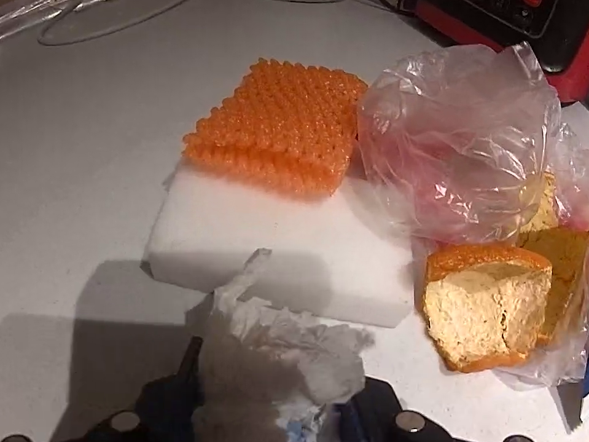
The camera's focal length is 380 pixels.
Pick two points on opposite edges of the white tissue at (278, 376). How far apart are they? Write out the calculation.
Actual size ~ 4.4 cm
Edge pixels: (198, 364), (359, 390)
Size in pixels = sqrt((359 - 198)**2 + (390 - 364)**2) = 163 px
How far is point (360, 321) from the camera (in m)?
0.145
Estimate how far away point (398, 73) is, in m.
0.135
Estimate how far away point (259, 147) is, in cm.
14.2
